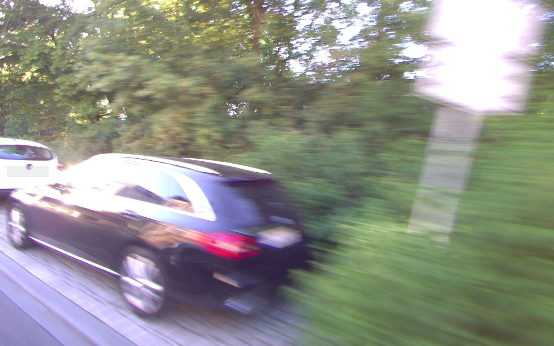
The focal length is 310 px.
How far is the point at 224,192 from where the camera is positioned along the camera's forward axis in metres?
2.76

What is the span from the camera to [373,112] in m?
4.29

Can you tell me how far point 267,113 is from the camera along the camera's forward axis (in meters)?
6.28

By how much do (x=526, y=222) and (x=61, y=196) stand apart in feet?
14.6

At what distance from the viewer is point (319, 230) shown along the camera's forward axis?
3569 mm

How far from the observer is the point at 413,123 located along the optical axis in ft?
14.7

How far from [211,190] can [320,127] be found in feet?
10.6

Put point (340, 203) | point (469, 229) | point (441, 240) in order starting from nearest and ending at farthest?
point (469, 229) < point (441, 240) < point (340, 203)

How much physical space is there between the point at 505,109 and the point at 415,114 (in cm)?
231

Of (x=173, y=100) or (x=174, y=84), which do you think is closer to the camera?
(x=174, y=84)

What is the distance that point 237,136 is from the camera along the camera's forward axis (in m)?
7.09

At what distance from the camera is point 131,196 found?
3158mm

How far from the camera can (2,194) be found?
6.45m

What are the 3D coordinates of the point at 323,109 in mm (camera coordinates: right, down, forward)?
(806, -1040, 5297)

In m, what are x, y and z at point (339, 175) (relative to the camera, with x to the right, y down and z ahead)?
(0.85, 0.04, 4.18)

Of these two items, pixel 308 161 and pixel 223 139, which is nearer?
pixel 308 161

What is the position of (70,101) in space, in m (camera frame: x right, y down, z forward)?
(-7.23, -2.39, 10.98)

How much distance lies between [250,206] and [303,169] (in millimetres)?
1740

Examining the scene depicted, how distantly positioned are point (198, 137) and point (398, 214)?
3.58m

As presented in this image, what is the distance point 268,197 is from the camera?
3180 millimetres

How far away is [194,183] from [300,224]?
4.78 ft

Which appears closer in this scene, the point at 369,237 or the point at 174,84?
the point at 369,237

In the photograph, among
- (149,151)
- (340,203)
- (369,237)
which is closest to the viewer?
(369,237)
